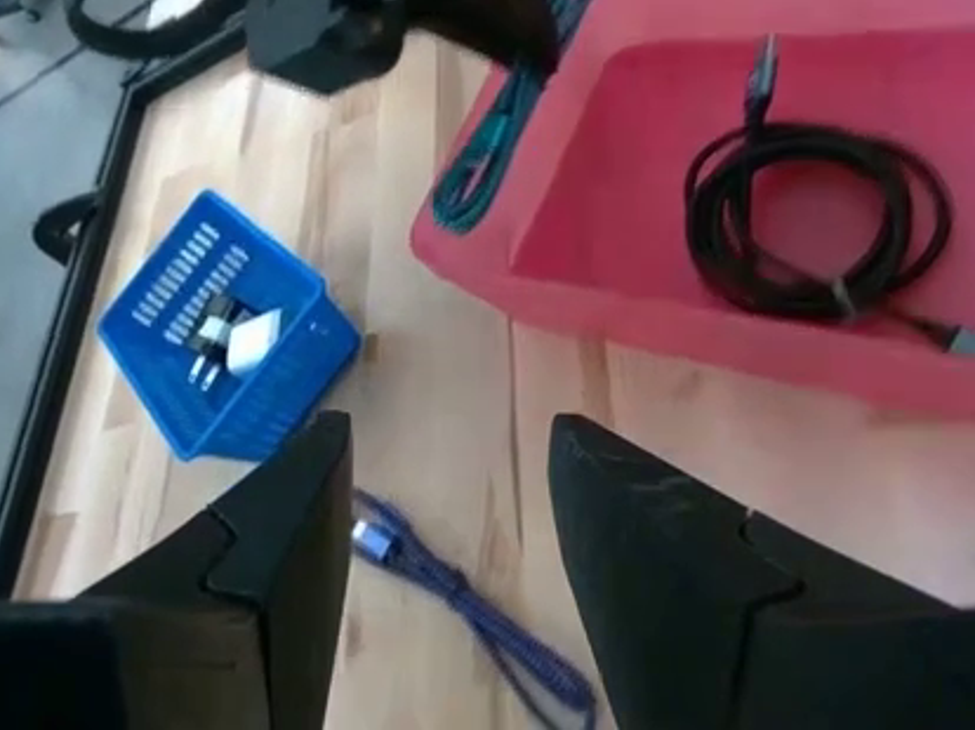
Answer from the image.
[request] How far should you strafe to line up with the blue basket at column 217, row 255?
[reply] Looks like 12 centimetres left.
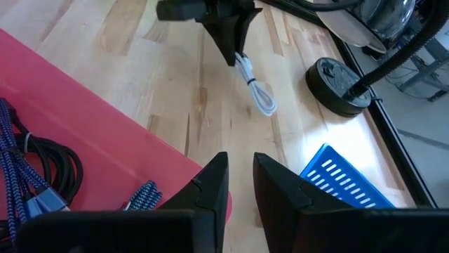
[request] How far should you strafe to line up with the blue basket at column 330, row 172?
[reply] Looks like 11 centimetres right.
